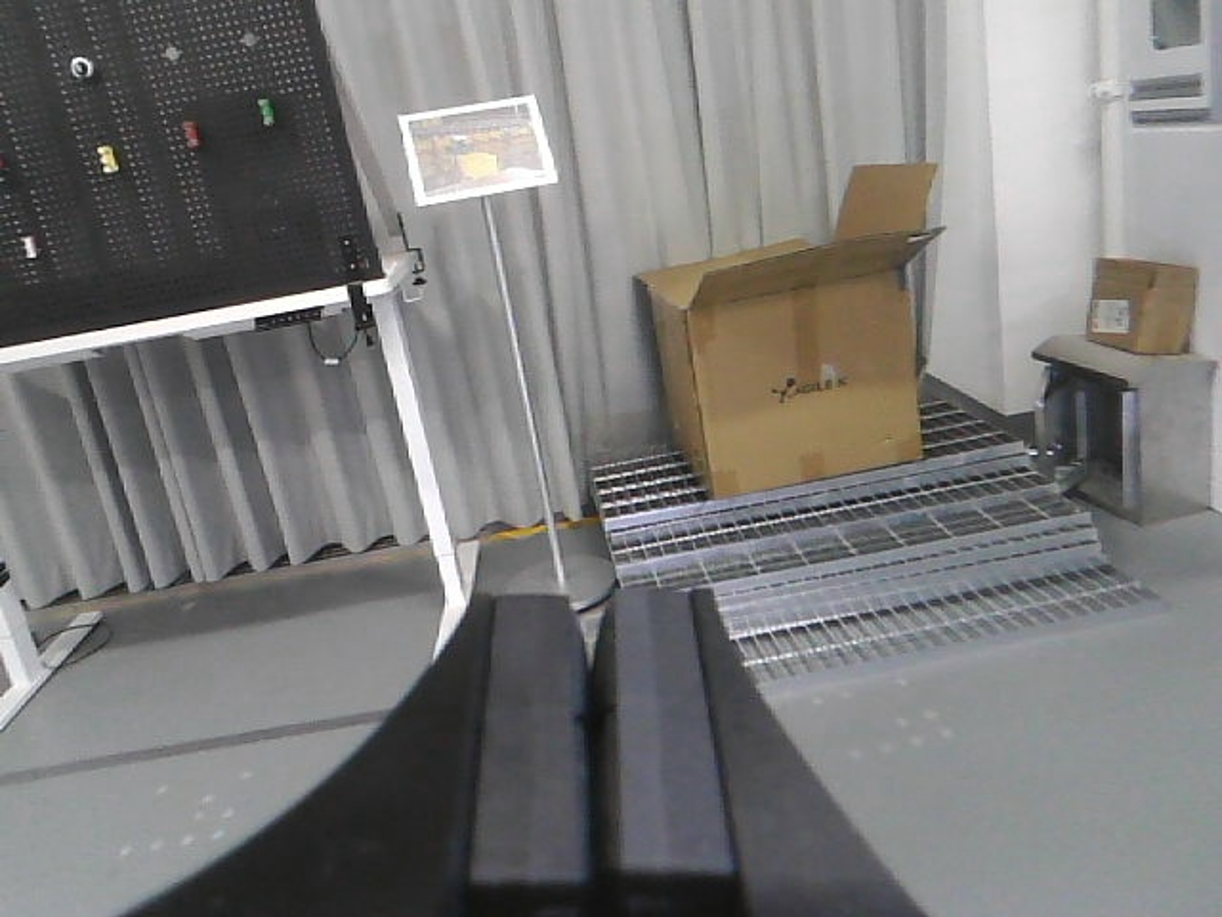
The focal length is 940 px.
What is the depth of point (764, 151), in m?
2.564
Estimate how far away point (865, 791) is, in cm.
148.1
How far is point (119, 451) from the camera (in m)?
2.540
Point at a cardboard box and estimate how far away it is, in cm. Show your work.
Position in the image: (1142, 300)
Endpoints: (1136, 352), (1147, 261)
Size in pixels = √((1147 - 1136)² + (352 - 261)²) = 92 px
True size ≈ 19.9 cm
Depth = focal length · true size / size in pixels = 940 · 19.9 / 92 = 203.3 cm
